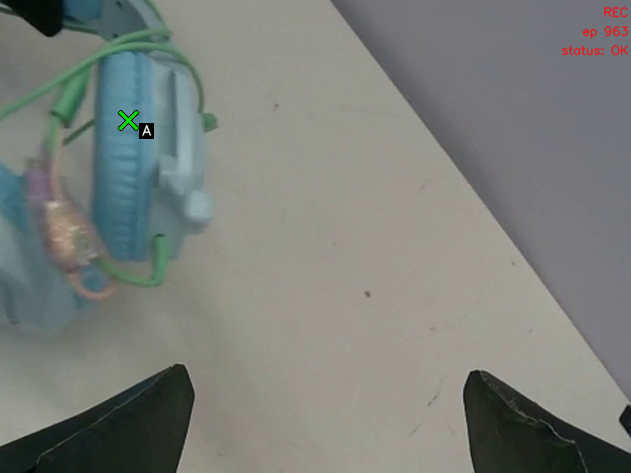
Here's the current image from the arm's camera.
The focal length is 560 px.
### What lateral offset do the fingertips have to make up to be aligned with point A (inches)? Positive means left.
4

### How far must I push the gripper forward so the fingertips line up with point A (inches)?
6

